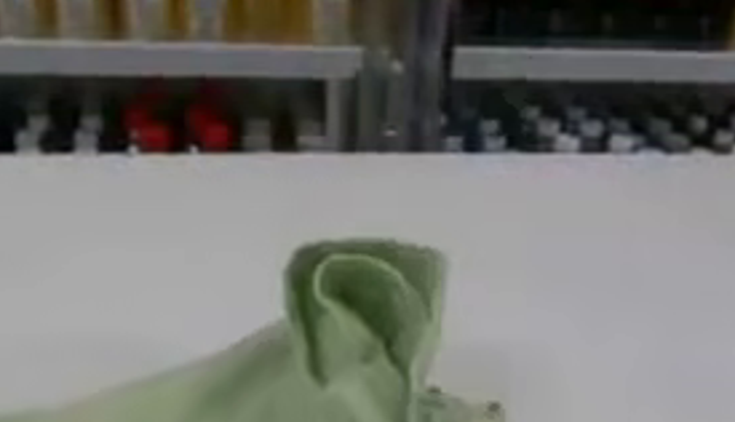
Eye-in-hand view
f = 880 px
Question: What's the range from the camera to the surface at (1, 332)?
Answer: 377 millimeters

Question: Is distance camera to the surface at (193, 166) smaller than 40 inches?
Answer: yep

